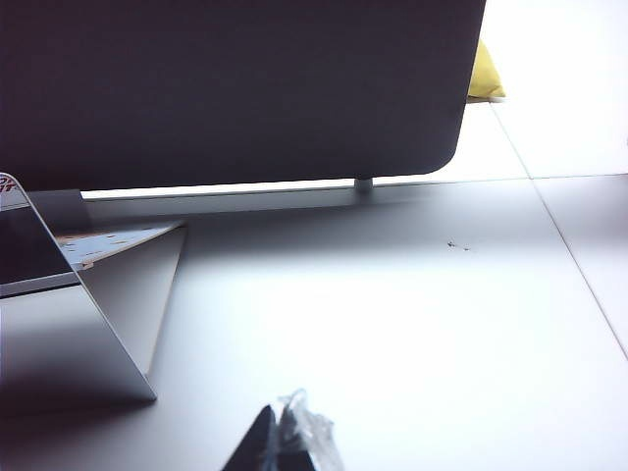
Along the viewing direction, how far away is the spot at (514, 67) (centimetres)? Just the number.
=> 78.0
How far is the spot at (306, 139) from me, looking through this camera (centimetres)? Just the number.
=> 48.4
Which one is more distant from the lens: the spot at (179, 442) or the spot at (272, 46)?
=> spot at (272, 46)
how far away is the spot at (356, 117) from the spot at (514, 67)
Report lengths in centimetres. Just the number.
=> 46.5
The spot at (356, 117) — depth (centimetres)? Just the number.
=> 46.7
